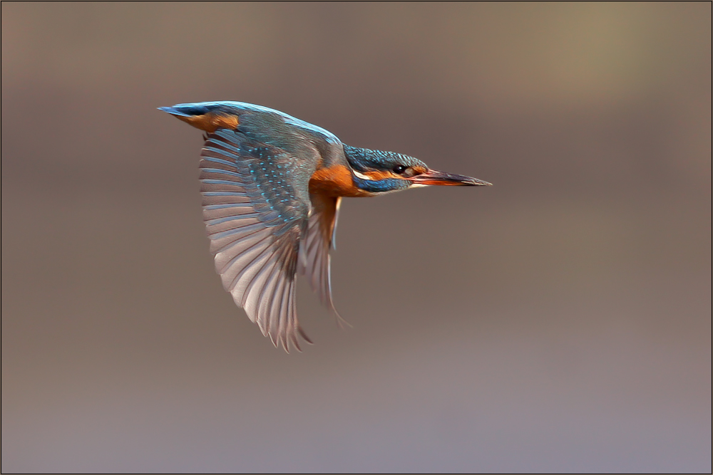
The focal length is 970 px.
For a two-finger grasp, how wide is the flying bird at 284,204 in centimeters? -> 10.8 cm
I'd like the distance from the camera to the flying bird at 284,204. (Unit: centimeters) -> 47.4 cm
